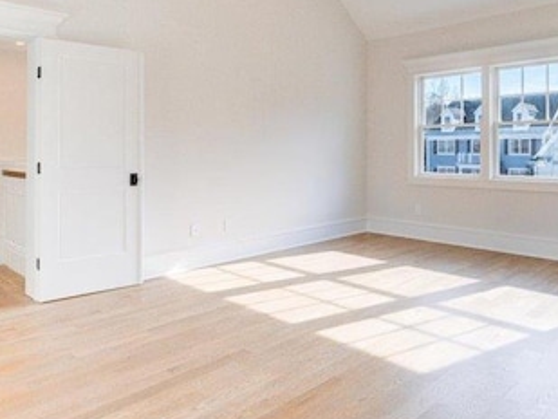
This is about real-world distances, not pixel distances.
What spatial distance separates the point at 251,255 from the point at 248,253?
0.05m

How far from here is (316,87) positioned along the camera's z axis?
5.94 metres

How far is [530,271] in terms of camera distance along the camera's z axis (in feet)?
14.8

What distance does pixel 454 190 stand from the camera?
578 cm

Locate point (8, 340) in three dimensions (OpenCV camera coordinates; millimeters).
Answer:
(-1628, 769, 3332)

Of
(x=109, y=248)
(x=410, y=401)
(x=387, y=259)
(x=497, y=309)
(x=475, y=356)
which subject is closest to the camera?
(x=410, y=401)

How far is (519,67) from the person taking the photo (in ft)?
16.5

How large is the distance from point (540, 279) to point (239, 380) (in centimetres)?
301

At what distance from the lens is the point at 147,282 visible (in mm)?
4552

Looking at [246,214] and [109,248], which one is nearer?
[109,248]

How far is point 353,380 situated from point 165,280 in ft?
8.01

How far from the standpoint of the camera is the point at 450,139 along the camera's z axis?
19.2ft

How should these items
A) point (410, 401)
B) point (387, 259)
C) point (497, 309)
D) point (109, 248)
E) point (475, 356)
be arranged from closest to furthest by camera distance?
point (410, 401), point (475, 356), point (497, 309), point (109, 248), point (387, 259)

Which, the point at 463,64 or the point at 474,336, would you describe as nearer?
the point at 474,336

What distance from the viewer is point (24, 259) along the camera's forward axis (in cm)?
472

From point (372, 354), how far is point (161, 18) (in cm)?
347

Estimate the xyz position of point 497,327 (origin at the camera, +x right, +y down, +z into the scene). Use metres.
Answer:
(1.46, 0.77, 3.20)

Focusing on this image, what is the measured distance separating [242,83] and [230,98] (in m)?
0.23

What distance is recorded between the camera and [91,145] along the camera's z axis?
13.5 ft

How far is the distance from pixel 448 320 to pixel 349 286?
1.05 metres

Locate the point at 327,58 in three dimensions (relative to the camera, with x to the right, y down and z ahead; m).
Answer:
(0.65, -1.94, 6.02)

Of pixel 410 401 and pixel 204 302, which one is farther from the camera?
pixel 204 302

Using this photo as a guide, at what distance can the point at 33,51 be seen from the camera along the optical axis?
3.89m
